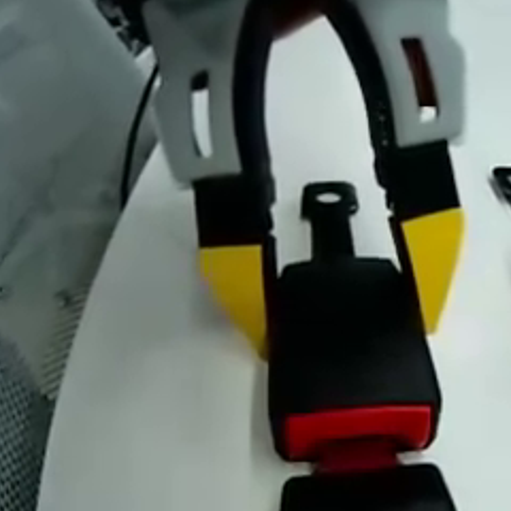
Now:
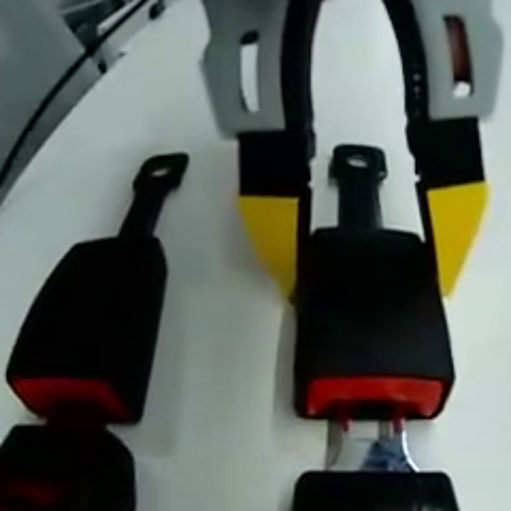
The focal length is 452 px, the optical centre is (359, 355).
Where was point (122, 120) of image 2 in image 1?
hidden
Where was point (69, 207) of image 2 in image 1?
hidden
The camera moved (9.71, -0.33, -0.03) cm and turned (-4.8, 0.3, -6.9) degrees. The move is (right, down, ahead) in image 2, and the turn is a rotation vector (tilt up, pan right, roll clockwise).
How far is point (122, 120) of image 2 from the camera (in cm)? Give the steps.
Match in image 1: hidden, so can't triangulate
Depth ≈ 24.8 cm
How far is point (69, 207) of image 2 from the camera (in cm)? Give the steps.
Match in image 1: hidden, so can't triangulate
Depth ≈ 20.3 cm
